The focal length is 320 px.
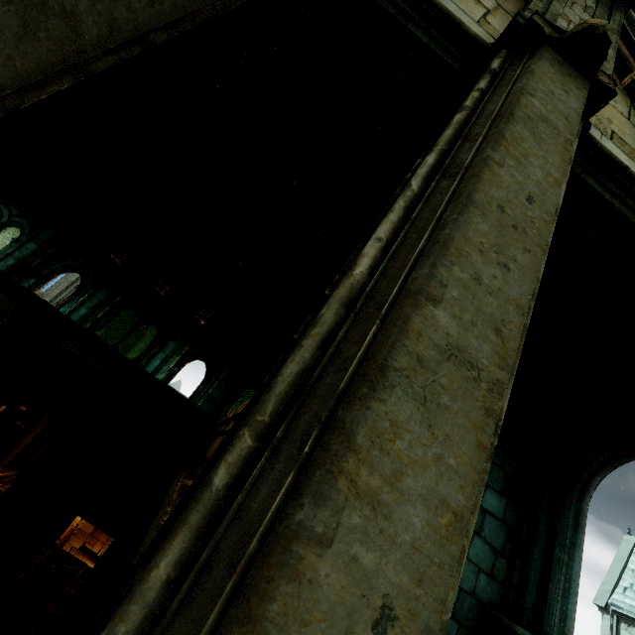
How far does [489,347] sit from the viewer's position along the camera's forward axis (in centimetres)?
118

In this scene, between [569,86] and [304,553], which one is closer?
[304,553]

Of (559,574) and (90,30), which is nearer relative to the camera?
(90,30)

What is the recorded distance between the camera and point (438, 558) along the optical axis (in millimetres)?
870

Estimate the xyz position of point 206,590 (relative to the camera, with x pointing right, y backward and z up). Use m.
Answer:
(-0.28, -0.80, -0.69)

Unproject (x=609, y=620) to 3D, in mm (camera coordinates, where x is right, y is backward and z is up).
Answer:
(18838, -20469, -19541)

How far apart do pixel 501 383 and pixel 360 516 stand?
2.27 ft

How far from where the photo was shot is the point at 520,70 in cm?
221

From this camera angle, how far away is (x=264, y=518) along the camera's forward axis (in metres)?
0.86

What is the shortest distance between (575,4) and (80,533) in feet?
63.7

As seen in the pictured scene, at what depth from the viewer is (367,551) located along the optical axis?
816mm

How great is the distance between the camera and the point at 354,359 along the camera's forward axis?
43.4 inches

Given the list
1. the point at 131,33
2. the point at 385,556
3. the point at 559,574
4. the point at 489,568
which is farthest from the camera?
the point at 489,568

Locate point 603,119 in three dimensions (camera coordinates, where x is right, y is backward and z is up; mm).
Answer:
(3309, -3670, 2288)

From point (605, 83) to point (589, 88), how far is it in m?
0.09

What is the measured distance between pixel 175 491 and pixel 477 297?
9.19 feet

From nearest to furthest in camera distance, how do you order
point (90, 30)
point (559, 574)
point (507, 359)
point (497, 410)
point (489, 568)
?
point (497, 410)
point (507, 359)
point (90, 30)
point (559, 574)
point (489, 568)

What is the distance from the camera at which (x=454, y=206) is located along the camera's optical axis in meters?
1.44

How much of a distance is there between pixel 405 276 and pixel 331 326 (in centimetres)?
36

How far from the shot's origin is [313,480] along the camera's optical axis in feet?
2.78

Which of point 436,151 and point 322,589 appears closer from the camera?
point 322,589

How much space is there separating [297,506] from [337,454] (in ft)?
0.54

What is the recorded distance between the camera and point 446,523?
910mm
